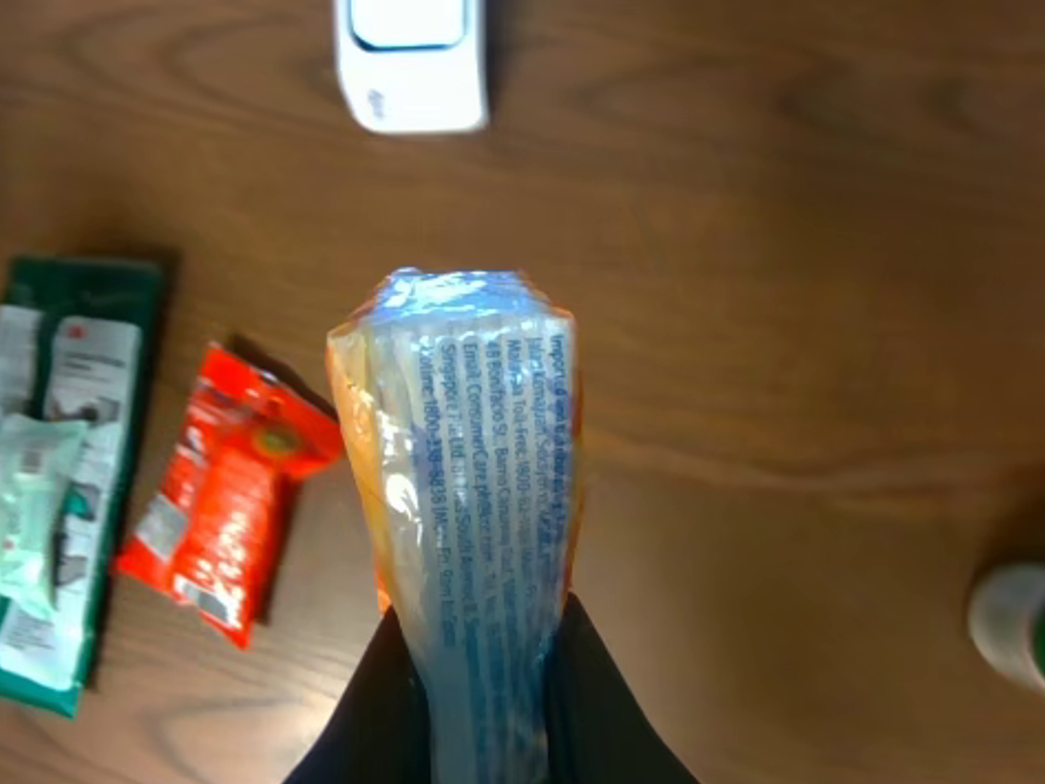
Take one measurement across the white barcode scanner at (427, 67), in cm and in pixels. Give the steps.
True span ≈ 8.9 cm
Edges: (339, 67), (482, 67)
Span in the image = 482 − 339 = 143 px
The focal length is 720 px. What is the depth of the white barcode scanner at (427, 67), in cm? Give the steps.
Distance from the camera = focal length × true span ÷ span in the image = 720 × 8.9 ÷ 143 = 44.8 cm
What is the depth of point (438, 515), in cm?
7.1
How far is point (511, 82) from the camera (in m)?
0.491
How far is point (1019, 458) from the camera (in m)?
0.424
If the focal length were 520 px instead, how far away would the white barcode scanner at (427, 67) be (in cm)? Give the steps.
Distance from the camera = focal length × true span ÷ span in the image = 520 × 8.9 ÷ 143 = 32.4 cm
